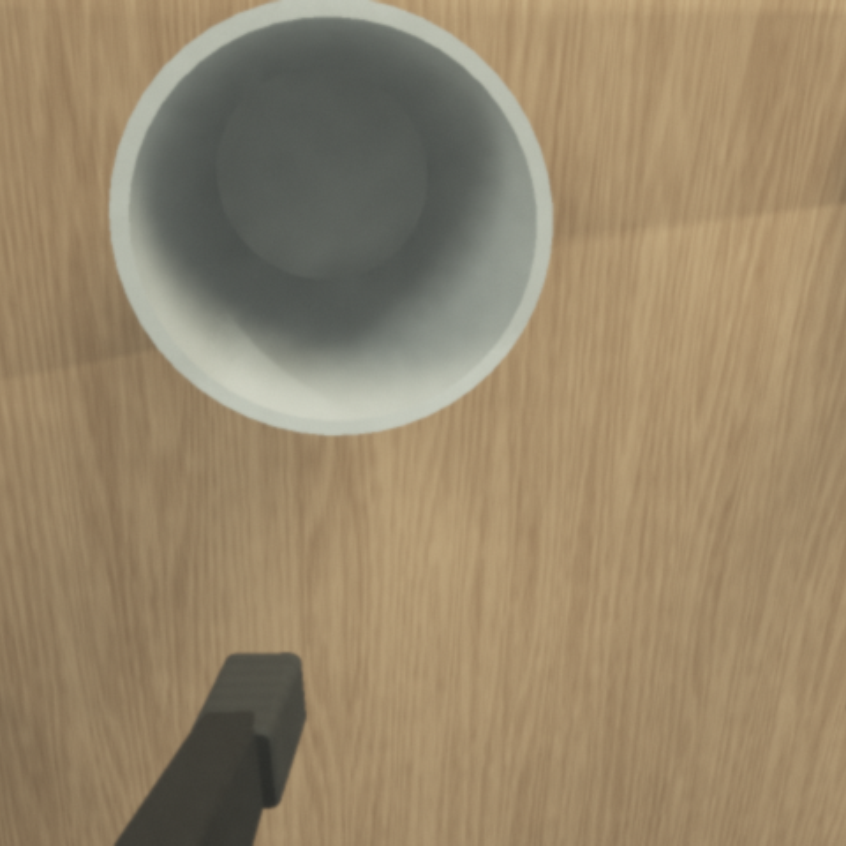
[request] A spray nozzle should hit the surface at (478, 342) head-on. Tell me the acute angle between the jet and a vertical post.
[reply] 90°
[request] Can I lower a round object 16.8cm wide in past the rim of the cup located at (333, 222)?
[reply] no
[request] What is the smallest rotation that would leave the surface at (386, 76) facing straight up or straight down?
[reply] 71°
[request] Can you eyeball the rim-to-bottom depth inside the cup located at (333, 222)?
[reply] 8.6cm
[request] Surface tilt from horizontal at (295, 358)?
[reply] 85°
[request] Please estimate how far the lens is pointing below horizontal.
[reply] 66°
